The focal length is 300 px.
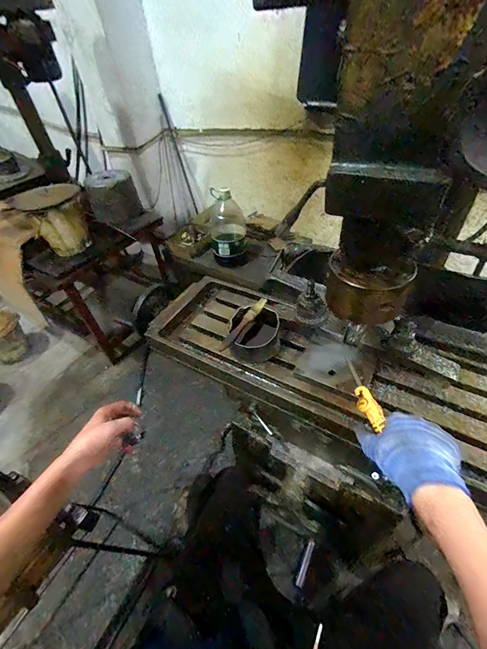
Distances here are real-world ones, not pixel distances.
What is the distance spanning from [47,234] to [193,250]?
0.728 m

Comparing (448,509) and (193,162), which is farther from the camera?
(193,162)

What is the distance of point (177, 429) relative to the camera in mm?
1461

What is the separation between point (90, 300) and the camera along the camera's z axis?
2.153m

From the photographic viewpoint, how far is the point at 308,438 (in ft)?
2.115

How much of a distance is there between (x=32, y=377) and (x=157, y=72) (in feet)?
6.210

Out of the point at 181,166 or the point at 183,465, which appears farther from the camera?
the point at 181,166

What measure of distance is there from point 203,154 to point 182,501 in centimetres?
194.4

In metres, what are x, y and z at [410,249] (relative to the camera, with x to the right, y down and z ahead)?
(0.220, -0.100, 0.401)

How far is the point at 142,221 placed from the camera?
5.870 ft

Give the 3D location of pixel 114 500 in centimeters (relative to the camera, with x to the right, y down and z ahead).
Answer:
(-53.7, 73.1, 126.3)

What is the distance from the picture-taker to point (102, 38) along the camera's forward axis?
1.502 metres

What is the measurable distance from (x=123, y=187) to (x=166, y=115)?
709mm

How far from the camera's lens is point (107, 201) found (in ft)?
5.002

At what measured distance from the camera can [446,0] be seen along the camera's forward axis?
0.227 m

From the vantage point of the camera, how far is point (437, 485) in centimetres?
32.2

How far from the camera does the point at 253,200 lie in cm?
200.0

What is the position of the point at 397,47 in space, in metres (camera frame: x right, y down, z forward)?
(0.130, -0.233, 0.256)

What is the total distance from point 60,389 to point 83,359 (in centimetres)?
20.7

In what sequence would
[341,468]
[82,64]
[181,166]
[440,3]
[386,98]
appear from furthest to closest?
[181,166]
[82,64]
[341,468]
[386,98]
[440,3]

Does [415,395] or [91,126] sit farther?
[91,126]

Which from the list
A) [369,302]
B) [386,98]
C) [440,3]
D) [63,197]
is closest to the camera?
[440,3]

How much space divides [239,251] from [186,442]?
977mm
